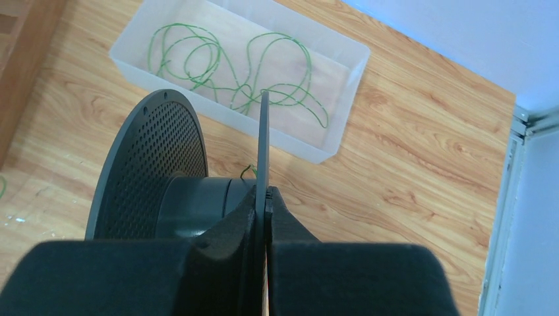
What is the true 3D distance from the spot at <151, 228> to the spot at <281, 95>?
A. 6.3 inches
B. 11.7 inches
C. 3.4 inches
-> B
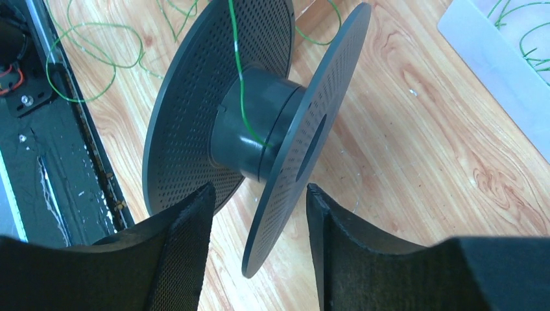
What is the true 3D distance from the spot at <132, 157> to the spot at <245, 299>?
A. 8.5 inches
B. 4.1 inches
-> A
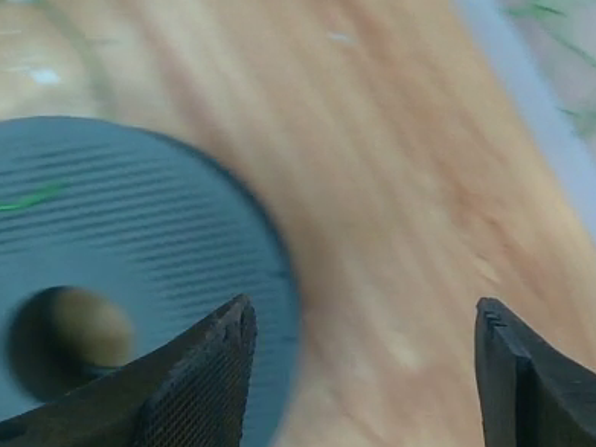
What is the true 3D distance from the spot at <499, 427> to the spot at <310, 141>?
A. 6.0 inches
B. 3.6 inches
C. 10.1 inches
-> C
